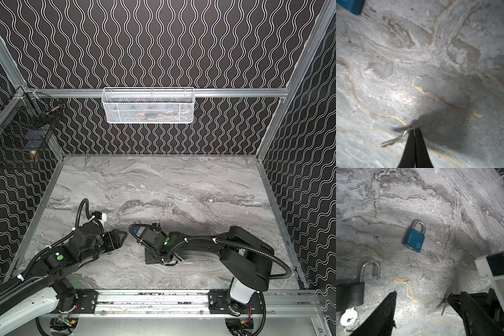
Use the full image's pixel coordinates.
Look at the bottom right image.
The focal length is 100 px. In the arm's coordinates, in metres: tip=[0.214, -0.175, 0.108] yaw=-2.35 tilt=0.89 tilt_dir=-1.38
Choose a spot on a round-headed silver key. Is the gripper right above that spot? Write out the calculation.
Round-headed silver key: pixel (348, 317)
Going straight down, the gripper lands at: (394, 284)
Error right in the image: about -0.059 m
Error up in the image: about -0.031 m
Image right, in the arm's axes = (cos(yaw), sin(yaw)) = (cos(-2.35), sin(-2.35)) = (-0.703, -0.711)
Image up, in the arm's axes = (-sin(yaw), cos(yaw)) = (0.711, -0.703)
Move = error right * image right + error up * image up = -0.059 * (-0.703, -0.711) + (-0.031) * (0.711, -0.703) = (0.019, 0.064) m
New position = tip + move = (0.214, -0.175) + (0.019, 0.064) = (0.233, -0.111) m
Distance to move = sqrt(0.019^2 + 0.064^2) = 0.067 m
Lined up (within 0.02 m)? 0.067 >= 0.02, so no
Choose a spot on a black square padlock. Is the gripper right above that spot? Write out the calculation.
Black square padlock: pixel (348, 295)
Going straight down, the gripper lands at: (394, 284)
Error right in the image: about -0.062 m
Error up in the image: about -0.005 m
Image right, in the arm's axes = (cos(yaw), sin(yaw)) = (cos(-2.35), sin(-2.35)) = (-0.703, -0.711)
Image up, in the arm's axes = (-sin(yaw), cos(yaw)) = (0.711, -0.703)
Move = error right * image right + error up * image up = -0.062 * (-0.703, -0.711) + (-0.005) * (0.711, -0.703) = (0.040, 0.048) m
New position = tip + move = (0.214, -0.175) + (0.040, 0.048) = (0.254, -0.127) m
Distance to move = sqrt(0.040^2 + 0.048^2) = 0.062 m
Lined up (within 0.02 m)? 0.062 >= 0.02, so no
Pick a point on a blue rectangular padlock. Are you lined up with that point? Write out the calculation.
Blue rectangular padlock: pixel (414, 239)
Going straight down, the gripper lands at: (394, 284)
Error right in the image: about 0.027 m
Error up in the image: about 0.078 m
Image right, in the arm's axes = (cos(yaw), sin(yaw)) = (cos(-2.35), sin(-2.35)) = (-0.703, -0.711)
Image up, in the arm's axes = (-sin(yaw), cos(yaw)) = (0.711, -0.703)
Move = error right * image right + error up * image up = 0.027 * (-0.703, -0.711) + 0.078 * (0.711, -0.703) = (0.036, -0.074) m
New position = tip + move = (0.214, -0.175) + (0.036, -0.074) = (0.250, -0.249) m
Distance to move = sqrt(0.036^2 + (-0.074)^2) = 0.082 m
Lined up (within 0.02 m)? 0.082 >= 0.02, so no
